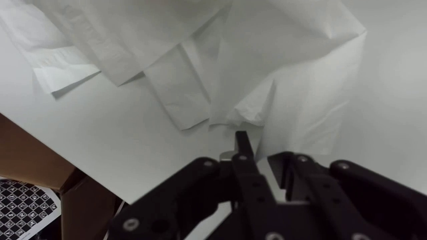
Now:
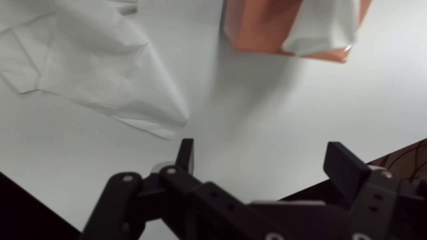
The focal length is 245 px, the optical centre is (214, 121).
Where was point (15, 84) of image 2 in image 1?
[181, 118]
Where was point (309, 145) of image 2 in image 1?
out of view
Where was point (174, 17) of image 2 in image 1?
out of view
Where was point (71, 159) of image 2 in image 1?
hidden
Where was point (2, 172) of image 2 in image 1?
hidden
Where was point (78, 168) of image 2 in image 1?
hidden
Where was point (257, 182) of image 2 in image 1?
out of view
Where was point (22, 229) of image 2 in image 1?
out of view
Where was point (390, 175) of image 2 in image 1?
on the gripper
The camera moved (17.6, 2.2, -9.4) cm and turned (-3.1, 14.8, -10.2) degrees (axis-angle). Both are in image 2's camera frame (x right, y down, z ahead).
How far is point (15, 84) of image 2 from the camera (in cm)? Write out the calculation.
Same point in image 1: (181, 118)
Lens distortion: small
Without the rotation = (181, 118) rotated by (3.1, -14.8, 10.2) degrees = (115, 92)
Shift in x = 115 − 15 = 100 px
Pixels from centre = 115 − 214 = -99 px
Depth = (focal length × move right − pixels from centre × move ahead) ÷ shift = (245 × 17.6 − (-99) × (-9.4)) ÷ 100 = (4312 − 930.6) ÷ 100 = 3381.4 ÷ 100 = 33.8 cm
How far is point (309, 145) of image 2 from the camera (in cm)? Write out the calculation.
Same point in image 1: out of view, so can't triangulate
Estimated depth ≈ 45.9 cm
